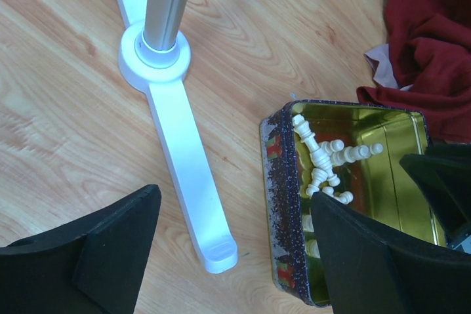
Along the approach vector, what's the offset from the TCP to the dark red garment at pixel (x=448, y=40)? 0.234 m ahead.
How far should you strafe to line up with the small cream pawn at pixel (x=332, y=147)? Estimate: 0.096 m right.
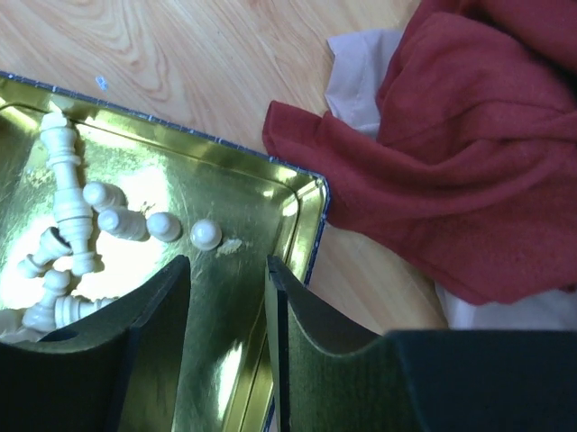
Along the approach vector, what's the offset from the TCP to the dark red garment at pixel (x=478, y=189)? 0.017 m ahead.
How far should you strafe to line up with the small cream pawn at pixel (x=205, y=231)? Estimate: 0.013 m left.
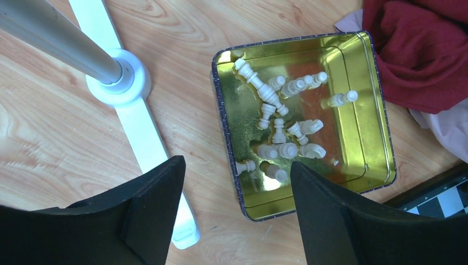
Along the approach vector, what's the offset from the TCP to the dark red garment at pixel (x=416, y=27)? 0.154 m ahead.
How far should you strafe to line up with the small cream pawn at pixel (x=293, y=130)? Estimate: 0.062 m right.
